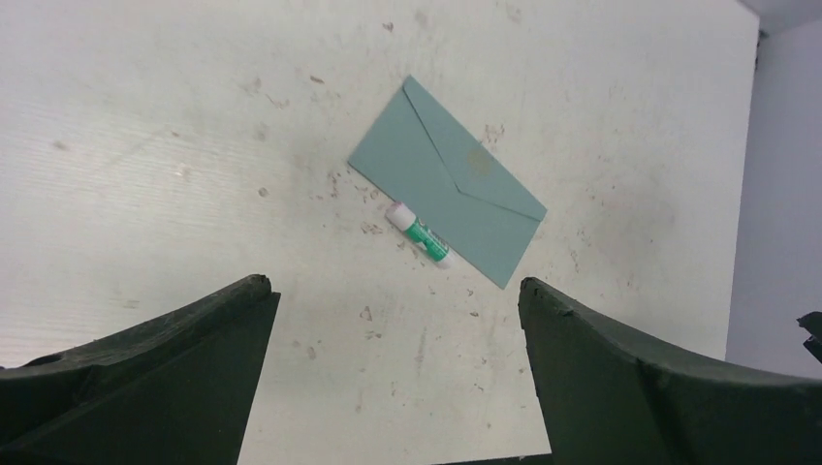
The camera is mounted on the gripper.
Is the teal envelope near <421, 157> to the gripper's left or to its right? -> right
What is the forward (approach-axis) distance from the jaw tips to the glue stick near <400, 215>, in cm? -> 18.2
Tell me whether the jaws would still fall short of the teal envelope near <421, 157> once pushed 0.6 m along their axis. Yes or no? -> no
